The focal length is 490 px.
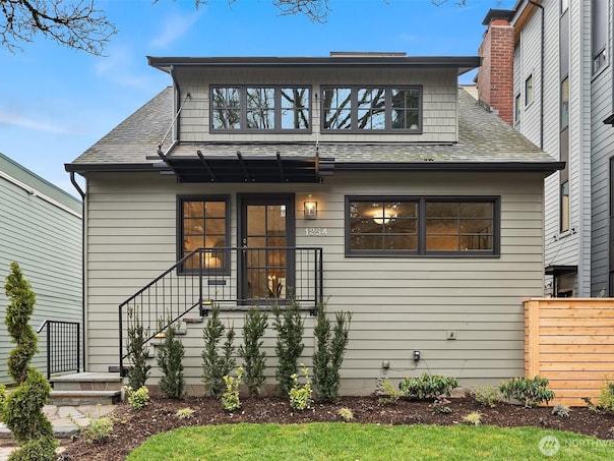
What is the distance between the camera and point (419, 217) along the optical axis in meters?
7.16

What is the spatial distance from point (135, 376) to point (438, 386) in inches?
148

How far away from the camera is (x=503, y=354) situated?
6892 mm

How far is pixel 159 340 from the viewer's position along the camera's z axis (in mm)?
6686

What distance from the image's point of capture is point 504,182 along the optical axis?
7.10 metres

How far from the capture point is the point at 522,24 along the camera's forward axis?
13862 millimetres

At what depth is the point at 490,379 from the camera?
684 cm

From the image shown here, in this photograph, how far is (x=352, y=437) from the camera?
15.9ft

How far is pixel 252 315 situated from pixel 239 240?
4.69 feet

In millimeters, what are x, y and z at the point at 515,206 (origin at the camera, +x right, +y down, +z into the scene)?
(3025, -353, 7080)

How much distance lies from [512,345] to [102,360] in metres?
5.85

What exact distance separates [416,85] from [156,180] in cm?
433

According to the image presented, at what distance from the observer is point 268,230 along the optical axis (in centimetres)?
730

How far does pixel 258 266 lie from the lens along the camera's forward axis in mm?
7252

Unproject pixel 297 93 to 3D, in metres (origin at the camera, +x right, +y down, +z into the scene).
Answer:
(-0.16, -2.22, 7.95)

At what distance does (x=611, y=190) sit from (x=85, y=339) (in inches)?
384

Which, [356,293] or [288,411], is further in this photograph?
[356,293]

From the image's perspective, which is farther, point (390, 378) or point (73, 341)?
point (73, 341)

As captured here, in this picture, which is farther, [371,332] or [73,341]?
[73,341]

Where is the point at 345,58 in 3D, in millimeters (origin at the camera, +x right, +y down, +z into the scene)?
(599, -2699, 7716)

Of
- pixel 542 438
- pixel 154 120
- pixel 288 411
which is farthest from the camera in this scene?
pixel 154 120

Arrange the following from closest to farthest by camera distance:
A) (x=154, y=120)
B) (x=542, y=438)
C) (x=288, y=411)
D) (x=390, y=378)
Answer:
(x=542, y=438) < (x=288, y=411) < (x=390, y=378) < (x=154, y=120)

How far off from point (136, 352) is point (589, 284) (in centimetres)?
886
